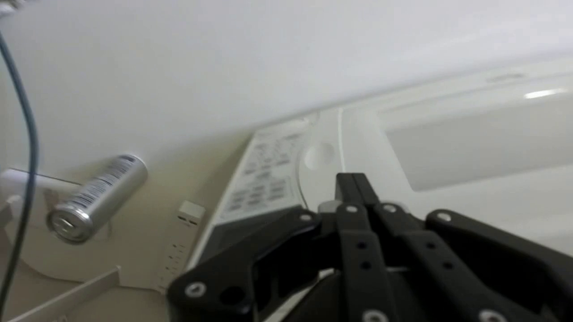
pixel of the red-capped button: Red-capped button not found.
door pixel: x=474, y=147
